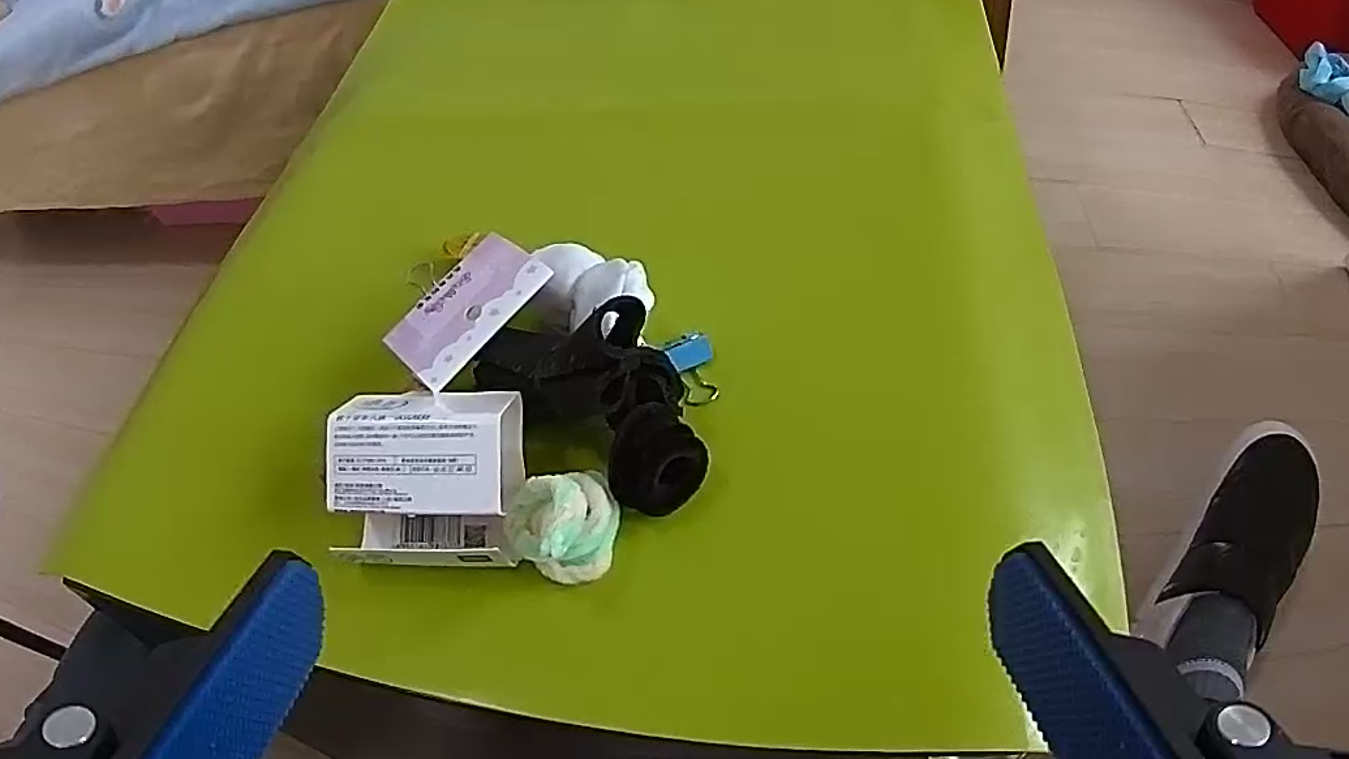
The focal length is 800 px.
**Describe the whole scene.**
A small pile of items sits on a green table, including a white printed box, a lilac card, black and white fabric items, a fluffy pale green and cream ring and some binder clips. Two blue-padded gripper jaws reach in from the bottom corners. Around the table are a pale wood floor, a person's foot in a dark shoe on the right, and some fabric at the upper left.

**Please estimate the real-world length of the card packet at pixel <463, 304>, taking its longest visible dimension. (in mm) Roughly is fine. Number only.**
63

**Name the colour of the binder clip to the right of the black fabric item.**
The binder clip is blue.

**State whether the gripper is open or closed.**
Wide open.

